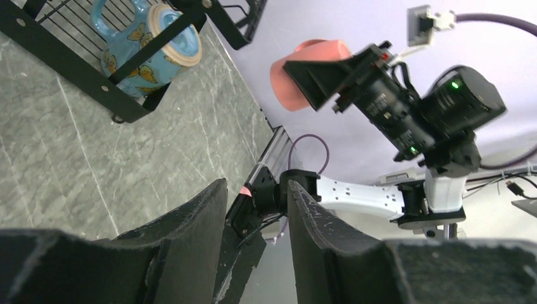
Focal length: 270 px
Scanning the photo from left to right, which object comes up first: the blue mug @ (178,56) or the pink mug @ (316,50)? the blue mug
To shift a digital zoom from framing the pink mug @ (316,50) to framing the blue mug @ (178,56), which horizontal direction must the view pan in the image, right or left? left
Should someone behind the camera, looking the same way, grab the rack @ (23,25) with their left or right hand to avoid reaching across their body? left
